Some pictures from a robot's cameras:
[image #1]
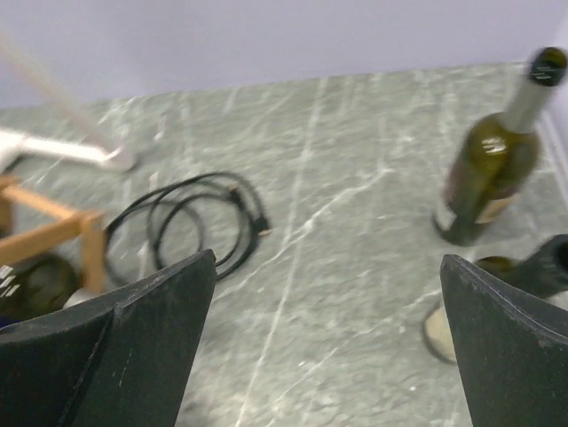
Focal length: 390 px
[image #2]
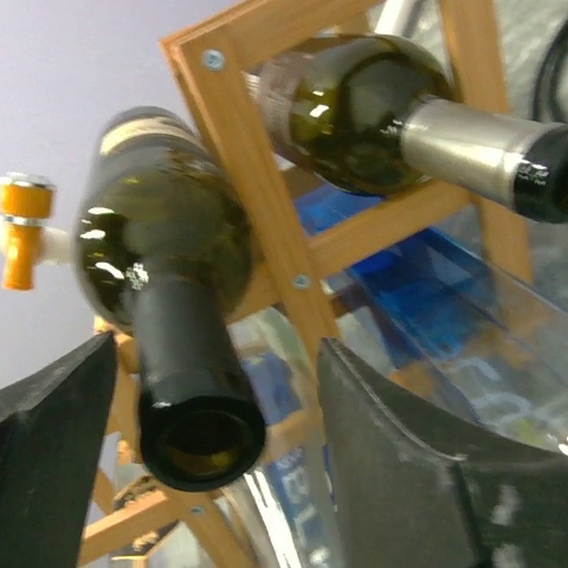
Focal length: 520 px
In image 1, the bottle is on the right.
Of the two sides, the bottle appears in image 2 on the left.
